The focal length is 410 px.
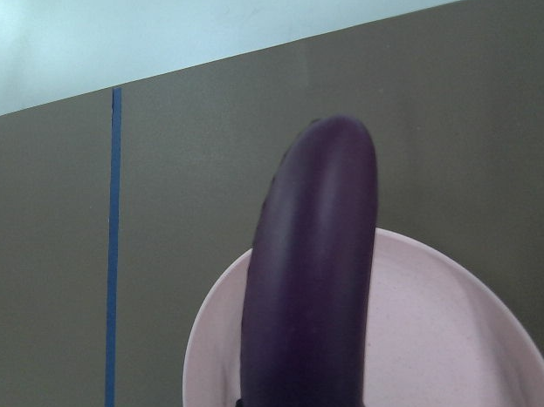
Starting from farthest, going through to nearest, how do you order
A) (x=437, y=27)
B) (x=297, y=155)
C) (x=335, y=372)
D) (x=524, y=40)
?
(x=437, y=27) → (x=524, y=40) → (x=297, y=155) → (x=335, y=372)

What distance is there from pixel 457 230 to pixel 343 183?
8.7cm

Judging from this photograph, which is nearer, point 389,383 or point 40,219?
point 389,383

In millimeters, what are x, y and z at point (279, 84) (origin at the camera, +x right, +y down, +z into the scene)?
(5, -80, 274)

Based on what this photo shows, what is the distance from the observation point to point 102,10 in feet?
1.74

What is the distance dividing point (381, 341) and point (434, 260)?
2.17 inches

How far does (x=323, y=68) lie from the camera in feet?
0.85

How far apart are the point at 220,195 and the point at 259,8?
22.3 centimetres

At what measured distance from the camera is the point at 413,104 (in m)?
0.23

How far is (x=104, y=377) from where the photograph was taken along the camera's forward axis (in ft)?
1.10

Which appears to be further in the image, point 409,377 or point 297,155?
point 409,377

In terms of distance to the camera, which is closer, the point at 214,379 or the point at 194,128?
the point at 214,379

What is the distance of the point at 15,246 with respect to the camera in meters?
0.41

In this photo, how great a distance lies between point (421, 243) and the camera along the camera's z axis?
0.20 metres

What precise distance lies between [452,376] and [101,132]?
326 mm

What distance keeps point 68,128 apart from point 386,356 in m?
0.34

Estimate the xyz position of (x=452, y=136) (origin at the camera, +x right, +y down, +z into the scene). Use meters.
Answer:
(0.097, -0.036, 0.218)

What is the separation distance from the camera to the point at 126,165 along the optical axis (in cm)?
34.2

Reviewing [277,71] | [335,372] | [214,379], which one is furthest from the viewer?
[277,71]

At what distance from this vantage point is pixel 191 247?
11.80 inches

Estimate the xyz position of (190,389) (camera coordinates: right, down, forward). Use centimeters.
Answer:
(-5.0, 11.6, 25.2)

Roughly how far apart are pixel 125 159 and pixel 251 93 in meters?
0.13

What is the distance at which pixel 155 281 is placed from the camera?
0.32 m
